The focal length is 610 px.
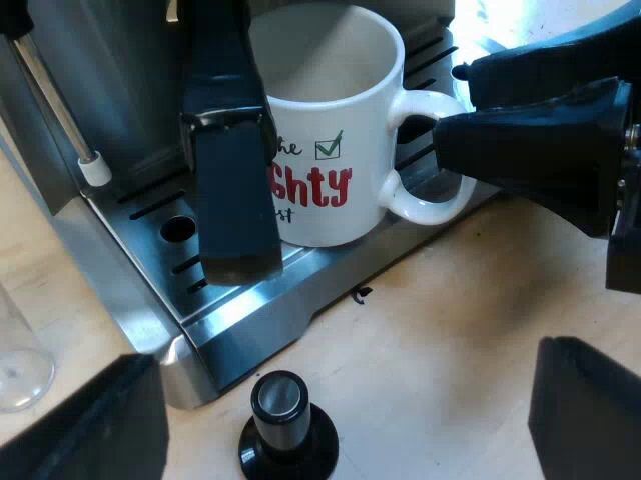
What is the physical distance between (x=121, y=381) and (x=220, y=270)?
5.2 centimetres

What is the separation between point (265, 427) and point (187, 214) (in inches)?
5.39

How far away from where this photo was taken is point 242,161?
164mm

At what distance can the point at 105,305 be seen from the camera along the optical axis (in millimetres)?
309

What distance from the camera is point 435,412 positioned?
32.4 centimetres

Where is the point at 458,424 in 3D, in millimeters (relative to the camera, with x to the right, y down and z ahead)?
(68, 89, 320)

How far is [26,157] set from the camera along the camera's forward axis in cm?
32.1

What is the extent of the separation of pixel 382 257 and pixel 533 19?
33.2 centimetres

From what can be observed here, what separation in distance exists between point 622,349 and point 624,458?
0.938ft

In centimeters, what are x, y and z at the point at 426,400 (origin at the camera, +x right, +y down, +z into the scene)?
(5.3, 7.9, 32.8)

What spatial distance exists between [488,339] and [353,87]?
16.1 centimetres

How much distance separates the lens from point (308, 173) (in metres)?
0.28

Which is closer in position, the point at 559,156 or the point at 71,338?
the point at 559,156

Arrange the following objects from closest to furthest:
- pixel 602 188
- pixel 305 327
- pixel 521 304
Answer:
1. pixel 602 188
2. pixel 305 327
3. pixel 521 304

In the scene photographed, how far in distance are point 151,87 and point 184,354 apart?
14.7cm

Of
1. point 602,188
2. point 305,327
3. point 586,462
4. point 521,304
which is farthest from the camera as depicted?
point 521,304

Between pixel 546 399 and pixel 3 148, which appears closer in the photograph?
pixel 546 399

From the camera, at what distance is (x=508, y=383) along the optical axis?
33.4 cm

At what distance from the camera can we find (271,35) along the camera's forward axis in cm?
29.1

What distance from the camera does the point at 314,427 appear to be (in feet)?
1.01

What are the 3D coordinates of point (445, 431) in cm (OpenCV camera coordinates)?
(6.1, 9.2, 31.8)

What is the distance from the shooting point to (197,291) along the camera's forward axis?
0.31 metres

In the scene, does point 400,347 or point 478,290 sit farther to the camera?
point 478,290
